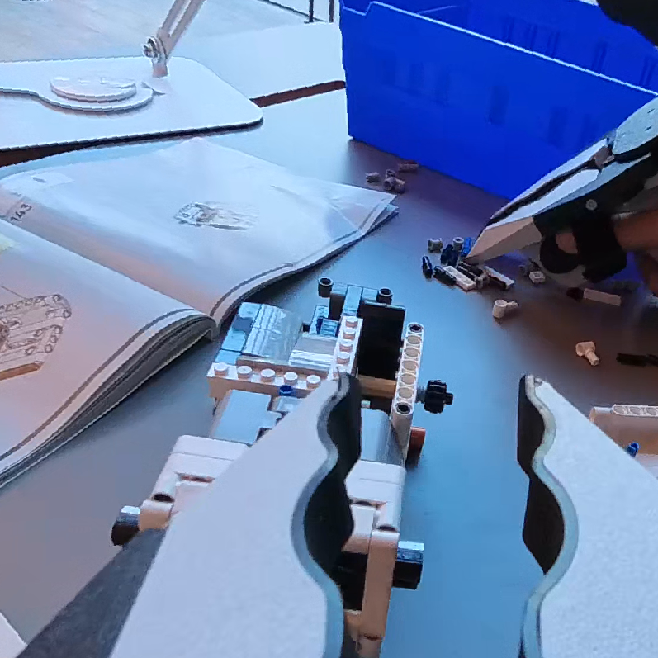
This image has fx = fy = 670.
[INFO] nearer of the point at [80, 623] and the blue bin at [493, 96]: point at [80, 623]
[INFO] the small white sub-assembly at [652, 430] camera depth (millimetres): 288
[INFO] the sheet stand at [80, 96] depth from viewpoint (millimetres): 593
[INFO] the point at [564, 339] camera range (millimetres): 375
